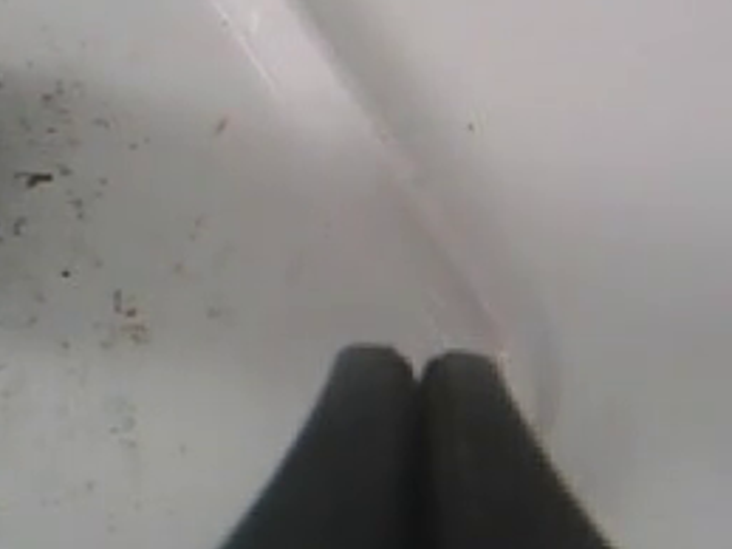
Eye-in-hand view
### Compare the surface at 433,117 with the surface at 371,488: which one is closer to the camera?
the surface at 371,488

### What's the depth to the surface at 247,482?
~31.1 centimetres

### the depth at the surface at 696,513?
~32.4 centimetres

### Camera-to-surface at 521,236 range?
~34.2 centimetres

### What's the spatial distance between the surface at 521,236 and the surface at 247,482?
~8.9 centimetres

